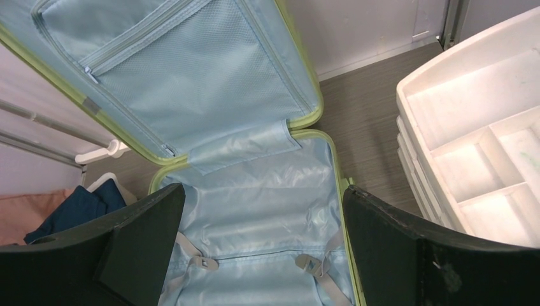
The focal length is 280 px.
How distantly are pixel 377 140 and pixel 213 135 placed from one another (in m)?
0.344

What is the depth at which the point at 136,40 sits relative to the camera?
44.2cm

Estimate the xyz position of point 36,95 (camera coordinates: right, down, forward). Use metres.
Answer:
(-0.586, -0.154, 0.693)

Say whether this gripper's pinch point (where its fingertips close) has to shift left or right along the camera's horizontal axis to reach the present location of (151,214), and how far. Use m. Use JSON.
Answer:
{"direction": "left", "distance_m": 0.042}

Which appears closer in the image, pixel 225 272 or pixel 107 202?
pixel 225 272

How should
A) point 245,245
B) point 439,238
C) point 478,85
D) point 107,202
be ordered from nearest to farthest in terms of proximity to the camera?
point 439,238
point 478,85
point 245,245
point 107,202

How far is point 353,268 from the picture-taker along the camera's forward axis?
0.395 m

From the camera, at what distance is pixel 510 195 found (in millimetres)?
258

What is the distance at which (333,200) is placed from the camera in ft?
1.707

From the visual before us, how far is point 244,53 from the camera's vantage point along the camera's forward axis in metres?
0.435

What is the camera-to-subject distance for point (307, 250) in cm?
53.6

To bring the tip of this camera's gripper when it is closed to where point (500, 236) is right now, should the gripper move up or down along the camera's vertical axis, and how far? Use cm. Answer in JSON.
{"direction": "down", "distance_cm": 5.7}

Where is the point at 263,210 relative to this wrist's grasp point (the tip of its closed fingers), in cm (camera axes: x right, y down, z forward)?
(-0.4, 10.0, 45.8)

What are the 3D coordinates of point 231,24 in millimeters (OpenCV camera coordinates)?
(-52, -194, 403)

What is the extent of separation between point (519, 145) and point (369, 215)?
259 mm

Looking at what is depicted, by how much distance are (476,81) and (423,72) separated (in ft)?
0.210

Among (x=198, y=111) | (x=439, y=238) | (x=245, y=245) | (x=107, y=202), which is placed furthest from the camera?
(x=107, y=202)

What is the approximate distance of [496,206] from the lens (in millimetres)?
263

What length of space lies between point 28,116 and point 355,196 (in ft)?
2.808

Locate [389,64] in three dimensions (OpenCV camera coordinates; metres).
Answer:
(0.280, -0.209, 0.625)

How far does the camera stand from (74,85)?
0.503 m

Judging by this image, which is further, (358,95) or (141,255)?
(358,95)

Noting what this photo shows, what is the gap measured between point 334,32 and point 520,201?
0.465 m

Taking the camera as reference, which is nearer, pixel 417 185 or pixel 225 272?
pixel 417 185

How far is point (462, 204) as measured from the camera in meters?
0.279

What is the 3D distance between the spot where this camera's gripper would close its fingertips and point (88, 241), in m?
0.089

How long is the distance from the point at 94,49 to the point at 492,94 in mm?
580
